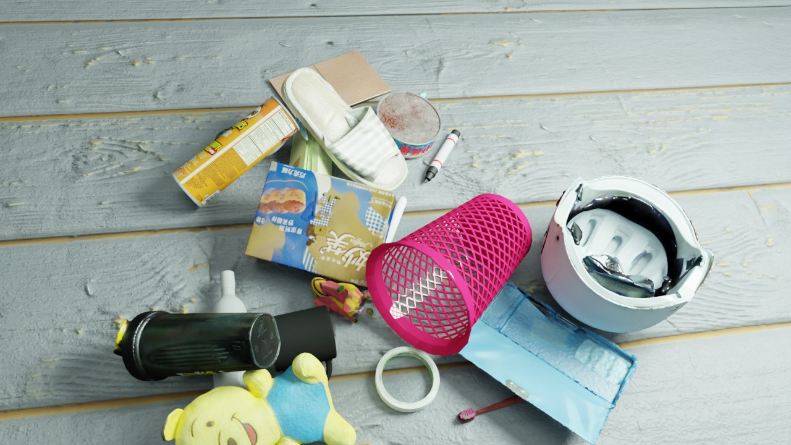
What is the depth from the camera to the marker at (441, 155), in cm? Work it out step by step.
Edge pixels: (457, 129), (424, 182)
Actual size across the view ~ 11.8 cm
Size in pixels = sqrt((457 - 424)**2 + (182 - 129)**2) = 62 px
Focal length ~ 570 px
Distance from the camera = focal length * actual size / size in pixels = 570 * 11.8 / 62 = 108.5 cm
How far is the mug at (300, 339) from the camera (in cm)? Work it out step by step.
Edge pixels: (327, 309), (327, 376)
Actual size across the view ~ 9.7 cm
Size in pixels = 376 - 309 = 67 px
Distance from the camera = focal length * actual size / size in pixels = 570 * 9.7 / 67 = 82.5 cm
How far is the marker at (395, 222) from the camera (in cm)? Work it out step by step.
Edge pixels: (403, 196), (387, 243)
Actual size across the view ~ 8.6 cm
Size in pixels = sqrt((403 - 387)**2 + (243 - 196)**2) = 50 px
Distance from the camera = focal length * actual size / size in pixels = 570 * 8.6 / 50 = 98.0 cm
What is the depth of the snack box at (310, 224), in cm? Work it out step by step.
Edge pixels: (258, 206), (384, 240)
Actual size across the view ~ 20.8 cm
Size in pixels = sqrt((384 - 258)**2 + (240 - 206)**2) = 131 px
Distance from the camera = focal length * actual size / size in pixels = 570 * 20.8 / 131 = 90.5 cm
